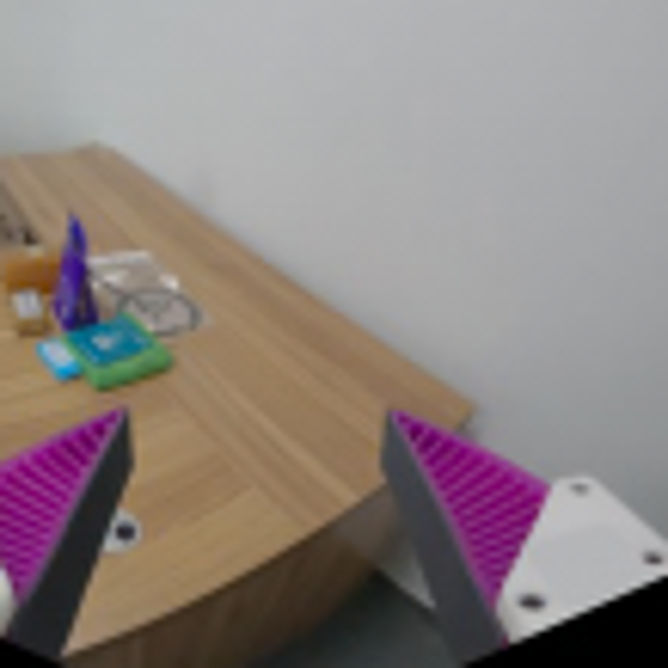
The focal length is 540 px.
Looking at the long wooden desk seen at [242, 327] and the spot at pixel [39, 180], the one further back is the spot at pixel [39, 180].
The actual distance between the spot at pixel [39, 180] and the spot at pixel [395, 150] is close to 103.3 cm.
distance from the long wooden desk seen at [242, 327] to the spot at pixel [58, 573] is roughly 95.2 cm
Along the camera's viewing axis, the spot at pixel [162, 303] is 101.2 cm out.
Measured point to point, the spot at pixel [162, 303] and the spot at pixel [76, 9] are 145.9 cm apart.
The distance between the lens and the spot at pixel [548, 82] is 78.4 cm.
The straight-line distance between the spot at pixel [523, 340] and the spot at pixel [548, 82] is 46.4 cm.
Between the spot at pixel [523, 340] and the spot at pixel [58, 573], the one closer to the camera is the spot at pixel [58, 573].
